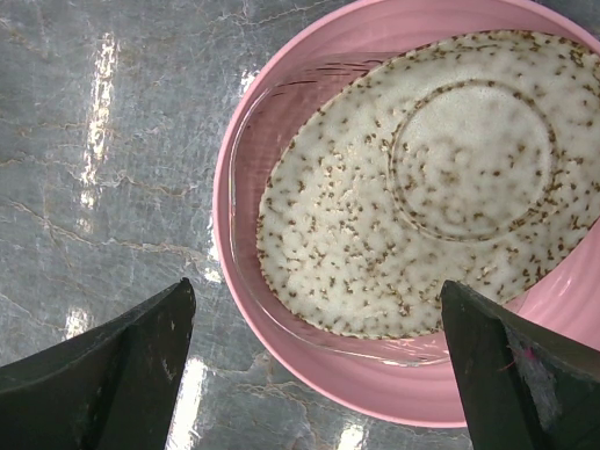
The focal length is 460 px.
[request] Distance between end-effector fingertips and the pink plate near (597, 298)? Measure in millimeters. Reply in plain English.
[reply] Straight-line range from the fingertips to the pink plate near (597, 298): 138 millimeters.
